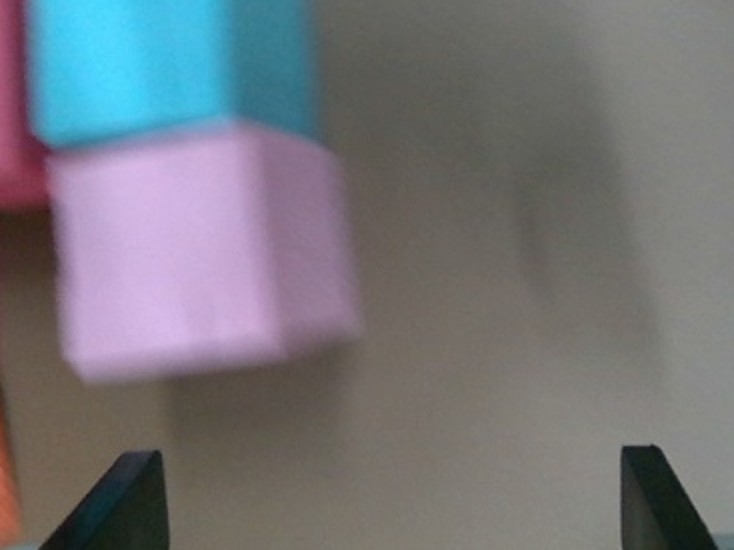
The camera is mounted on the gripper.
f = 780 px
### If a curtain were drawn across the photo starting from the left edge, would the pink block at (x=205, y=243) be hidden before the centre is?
yes

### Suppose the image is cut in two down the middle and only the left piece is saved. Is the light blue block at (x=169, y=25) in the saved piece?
yes

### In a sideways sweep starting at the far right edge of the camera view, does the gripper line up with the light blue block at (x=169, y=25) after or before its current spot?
after

